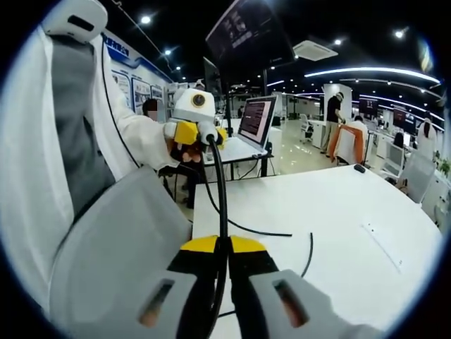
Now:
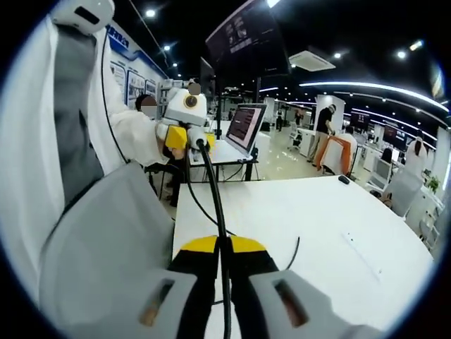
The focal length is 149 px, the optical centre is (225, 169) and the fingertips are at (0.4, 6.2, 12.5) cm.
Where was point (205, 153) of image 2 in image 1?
[215, 149]
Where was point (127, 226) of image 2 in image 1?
[142, 231]
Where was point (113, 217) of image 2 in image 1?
[127, 223]
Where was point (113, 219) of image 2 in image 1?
[127, 225]
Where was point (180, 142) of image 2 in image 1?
[191, 135]
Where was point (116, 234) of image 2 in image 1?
[131, 240]
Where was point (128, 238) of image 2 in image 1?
[144, 243]
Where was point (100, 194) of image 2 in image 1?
[112, 200]
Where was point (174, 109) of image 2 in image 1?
[182, 109]
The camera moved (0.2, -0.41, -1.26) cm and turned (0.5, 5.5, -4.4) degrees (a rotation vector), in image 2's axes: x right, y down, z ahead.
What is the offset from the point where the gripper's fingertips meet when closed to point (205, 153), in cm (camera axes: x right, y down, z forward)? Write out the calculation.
Match in image 1: (215, 149)
Lens distortion: small
With the camera's turn undone = (215, 149) rotated by (-0.5, -5.5, 4.4) degrees = (202, 149)
Disparity in y = 149 - 153 = -4 px, too small to triangulate
Estimated depth ~ 15.0 cm
Right of the camera = (x - centre x) * depth / focal length = (205 - 225) * 15.0 / 149 = -2.0 cm
Down from the camera = (y - centre y) * depth / focal length = (153 - 169) * 15.0 / 149 = -1.6 cm
Offset = (right, down, depth) - fingertips = (-2.0, -1.6, 15.0) - (0.4, 6.2, 12.5) = (-2.4, -7.8, 2.5) cm
Between the fingers? no
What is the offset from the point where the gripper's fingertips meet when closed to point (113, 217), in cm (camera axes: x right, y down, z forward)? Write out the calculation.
Match in image 1: (127, 223)
Lens distortion: too large to triangulate
Estimated depth ~ 23.0 cm
Right of the camera ~ -23.0 cm
Down from the camera ~ 9.7 cm
Offset = (right, down, depth) - fingertips = (-23.0, 9.7, 23.0) - (0.4, 6.2, 12.5) = (-23.4, 3.5, 10.5) cm
Between the fingers? no
